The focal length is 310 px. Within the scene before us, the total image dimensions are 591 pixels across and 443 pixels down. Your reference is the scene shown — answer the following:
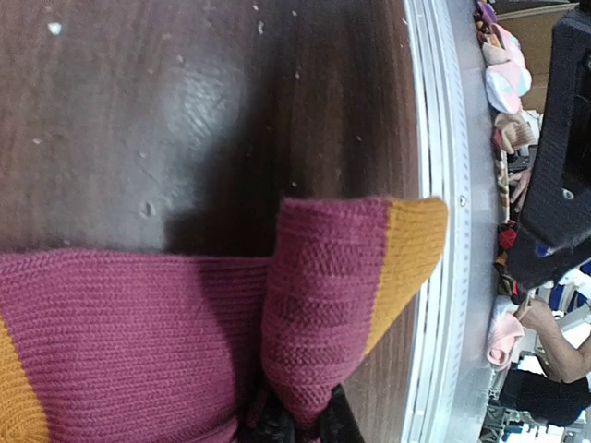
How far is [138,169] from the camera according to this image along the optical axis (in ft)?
0.22

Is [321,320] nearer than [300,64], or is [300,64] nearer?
[321,320]

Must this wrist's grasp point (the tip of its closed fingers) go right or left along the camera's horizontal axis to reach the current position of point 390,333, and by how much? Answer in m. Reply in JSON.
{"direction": "right", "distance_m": 0.048}

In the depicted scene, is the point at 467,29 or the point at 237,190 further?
the point at 467,29

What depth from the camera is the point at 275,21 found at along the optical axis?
3.93 inches

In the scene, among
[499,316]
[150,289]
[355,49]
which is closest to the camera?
[150,289]

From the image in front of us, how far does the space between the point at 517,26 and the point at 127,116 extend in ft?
9.34

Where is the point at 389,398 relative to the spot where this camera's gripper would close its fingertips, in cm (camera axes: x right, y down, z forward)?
(5.3, 5.2, 7.8)

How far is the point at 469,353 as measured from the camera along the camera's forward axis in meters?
0.33

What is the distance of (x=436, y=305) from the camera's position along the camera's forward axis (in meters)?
0.22

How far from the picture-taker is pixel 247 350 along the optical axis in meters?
0.08

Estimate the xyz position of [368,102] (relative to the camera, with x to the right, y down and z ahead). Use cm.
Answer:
(3.3, -6.5, 14.7)

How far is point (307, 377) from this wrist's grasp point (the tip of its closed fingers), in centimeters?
3.2

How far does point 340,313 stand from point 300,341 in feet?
0.04

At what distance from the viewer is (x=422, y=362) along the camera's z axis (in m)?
0.21

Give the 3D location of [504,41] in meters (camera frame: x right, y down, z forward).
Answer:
(0.403, -0.381, 0.454)

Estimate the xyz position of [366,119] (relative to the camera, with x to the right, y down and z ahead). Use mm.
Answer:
(31, -55, 145)

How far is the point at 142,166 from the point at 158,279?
2.8cm

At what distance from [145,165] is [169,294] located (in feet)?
0.11

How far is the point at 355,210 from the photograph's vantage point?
2.46 inches

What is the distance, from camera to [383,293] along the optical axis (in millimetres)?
73

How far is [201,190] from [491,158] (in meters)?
0.47

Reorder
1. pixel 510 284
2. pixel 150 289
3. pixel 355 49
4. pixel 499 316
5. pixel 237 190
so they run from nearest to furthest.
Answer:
pixel 150 289 → pixel 237 190 → pixel 355 49 → pixel 510 284 → pixel 499 316

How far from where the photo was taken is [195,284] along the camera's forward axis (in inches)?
2.85

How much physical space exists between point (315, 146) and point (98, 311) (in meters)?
0.09

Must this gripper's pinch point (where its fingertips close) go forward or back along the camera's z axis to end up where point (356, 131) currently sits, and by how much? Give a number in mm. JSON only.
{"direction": "forward", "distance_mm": 45}

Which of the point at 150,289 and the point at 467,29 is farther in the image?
the point at 467,29
